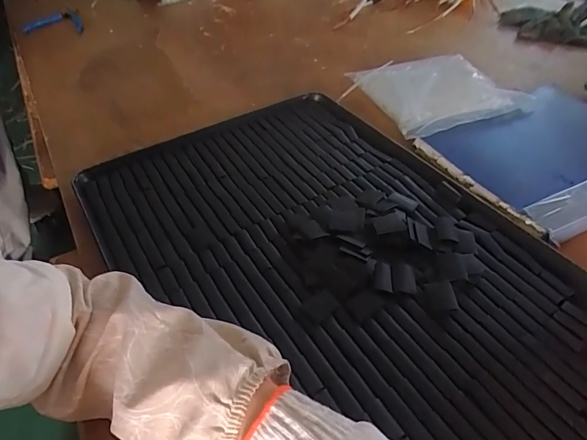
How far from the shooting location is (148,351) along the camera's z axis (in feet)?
0.929

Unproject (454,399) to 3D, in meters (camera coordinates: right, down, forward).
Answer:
(0.129, 0.144, 0.330)

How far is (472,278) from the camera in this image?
1.325 ft

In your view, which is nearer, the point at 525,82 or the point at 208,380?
the point at 208,380

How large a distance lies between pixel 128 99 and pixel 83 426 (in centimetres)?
56.0

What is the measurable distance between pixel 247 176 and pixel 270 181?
0.031m

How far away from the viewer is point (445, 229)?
442 millimetres

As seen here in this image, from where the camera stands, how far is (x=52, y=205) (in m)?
1.395

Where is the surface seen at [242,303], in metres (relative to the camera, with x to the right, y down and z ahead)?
(-0.050, 0.081, 0.391)

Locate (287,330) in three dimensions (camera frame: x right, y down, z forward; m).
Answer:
(-0.006, 0.101, 0.370)

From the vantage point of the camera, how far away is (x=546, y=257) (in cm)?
43.4

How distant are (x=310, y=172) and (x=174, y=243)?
0.196m

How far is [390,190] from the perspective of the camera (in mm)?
501

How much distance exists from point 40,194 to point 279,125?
3.797 ft

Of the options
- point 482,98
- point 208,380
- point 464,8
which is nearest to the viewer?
point 208,380

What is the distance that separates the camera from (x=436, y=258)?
420 millimetres

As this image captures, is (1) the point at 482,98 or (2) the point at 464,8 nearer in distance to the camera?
(1) the point at 482,98

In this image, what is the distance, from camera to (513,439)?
309 millimetres

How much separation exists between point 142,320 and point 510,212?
41.2 centimetres

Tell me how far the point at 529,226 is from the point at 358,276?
21.1 cm

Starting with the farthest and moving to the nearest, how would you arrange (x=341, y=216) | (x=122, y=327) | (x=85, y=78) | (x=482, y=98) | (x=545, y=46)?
(x=545, y=46)
(x=85, y=78)
(x=482, y=98)
(x=341, y=216)
(x=122, y=327)

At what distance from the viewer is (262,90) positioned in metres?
0.728

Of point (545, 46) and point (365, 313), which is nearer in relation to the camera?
point (365, 313)
